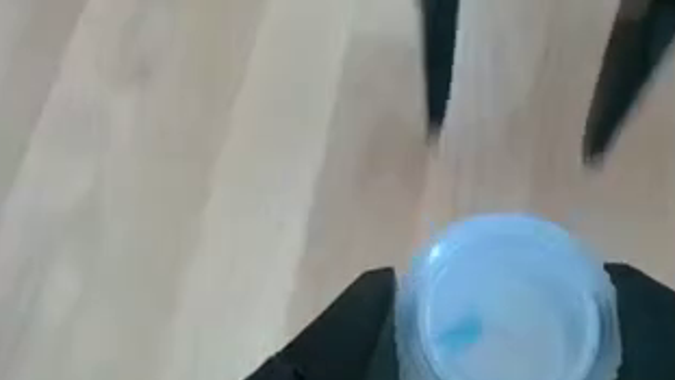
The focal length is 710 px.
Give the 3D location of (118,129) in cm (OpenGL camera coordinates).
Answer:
(-10.0, 2.9, -34.2)

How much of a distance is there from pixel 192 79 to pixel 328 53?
66 millimetres

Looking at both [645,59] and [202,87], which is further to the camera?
[202,87]

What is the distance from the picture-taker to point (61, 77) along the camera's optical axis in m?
0.359

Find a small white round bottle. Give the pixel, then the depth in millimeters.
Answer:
(506, 339), 90 millimeters

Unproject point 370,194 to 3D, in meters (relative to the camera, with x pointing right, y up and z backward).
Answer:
(0.015, -0.002, -0.307)

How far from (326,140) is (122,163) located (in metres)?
0.094

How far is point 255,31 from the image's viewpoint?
347 mm

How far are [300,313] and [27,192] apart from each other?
14.2 cm

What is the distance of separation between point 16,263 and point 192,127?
0.095 m

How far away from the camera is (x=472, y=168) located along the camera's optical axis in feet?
0.988

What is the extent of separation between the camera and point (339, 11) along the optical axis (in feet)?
1.120

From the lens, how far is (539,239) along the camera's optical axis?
9.5cm

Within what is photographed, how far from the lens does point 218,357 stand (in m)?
0.295

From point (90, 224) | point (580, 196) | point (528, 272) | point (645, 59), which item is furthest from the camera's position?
point (90, 224)

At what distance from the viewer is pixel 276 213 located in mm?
312

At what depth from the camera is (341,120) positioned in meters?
0.321

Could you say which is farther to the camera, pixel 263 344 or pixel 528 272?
pixel 263 344
